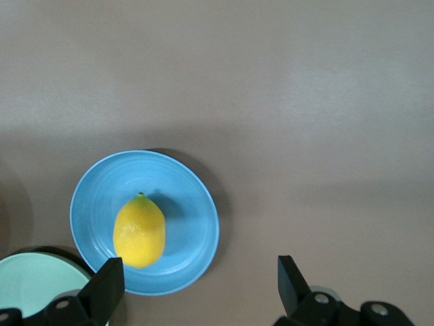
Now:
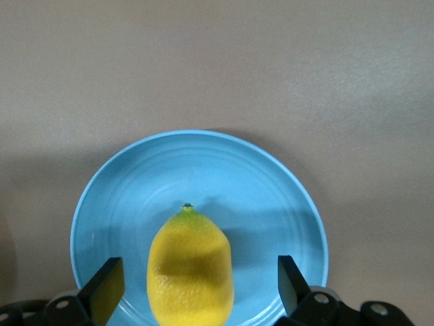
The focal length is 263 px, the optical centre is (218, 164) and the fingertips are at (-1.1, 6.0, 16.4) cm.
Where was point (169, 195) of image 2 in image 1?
[132, 185]
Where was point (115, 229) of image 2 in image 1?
[98, 203]
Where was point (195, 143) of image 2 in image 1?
[149, 157]
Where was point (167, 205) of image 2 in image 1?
[131, 191]
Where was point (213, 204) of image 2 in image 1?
[158, 193]
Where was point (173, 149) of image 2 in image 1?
[136, 159]
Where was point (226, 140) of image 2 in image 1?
[167, 159]
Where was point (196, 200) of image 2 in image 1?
[148, 190]
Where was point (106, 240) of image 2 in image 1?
[92, 208]
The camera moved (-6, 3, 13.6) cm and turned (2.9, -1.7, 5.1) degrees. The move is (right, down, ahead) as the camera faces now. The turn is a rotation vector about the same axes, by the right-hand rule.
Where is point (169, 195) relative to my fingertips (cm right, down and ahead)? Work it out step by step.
In image 1: (132, 185)
Lens distortion: small
With the camera's turn undone = (132, 185) rotated by (-2.9, 1.7, -5.1) degrees = (143, 205)
Disparity in x = 143 − 169 = -26 px
Pixels from centre = 143 − 218 = -75 px
Depth = (focal length × move right − pixels from centre × move ahead) ÷ disparity = (263 × (-6) − (-75) × 13.6) ÷ (-26) = (-1578 − (-1020)) ÷ (-26) = -558 ÷ (-26) = 21.5 cm
Right of the camera = (x − centre x) × depth ÷ focal length = (169 − 218) × 21.5 ÷ 263 = -4.0 cm
Down from the camera = (y − centre y) × depth ÷ focal length = (195 − 164) × 21.5 ÷ 263 = 2.5 cm
Offset = (right, down, depth) − fingertips = (-4.0, 2.5, 21.5) − (-1.1, 6.0, 16.4) = (-2.9, -3.5, 5.1) cm
Would closing now pinch that exact spot? no
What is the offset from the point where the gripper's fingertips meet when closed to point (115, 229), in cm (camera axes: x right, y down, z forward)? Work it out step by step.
In image 1: (98, 203)
Lens distortion: small
With the camera's turn undone = (98, 203) rotated by (-2.9, 1.7, -5.1) degrees = (111, 226)
Disparity in x = 111 − 115 = -4 px, too small to triangulate
Depth by eye ≈ 21.5 cm
Right of the camera = (x − centre x) × depth ÷ focal length = (115 − 218) × 21.5 ÷ 263 = -8.4 cm
Down from the camera = (y − centre y) × depth ÷ focal length = (229 − 164) × 21.5 ÷ 263 = 5.3 cm
Offset = (right, down, depth) − fingertips = (-8.4, 5.3, 21.5) − (-1.1, 6.0, 16.4) = (-7.3, -0.7, 5.1) cm
Would closing now pinch that exact spot? no
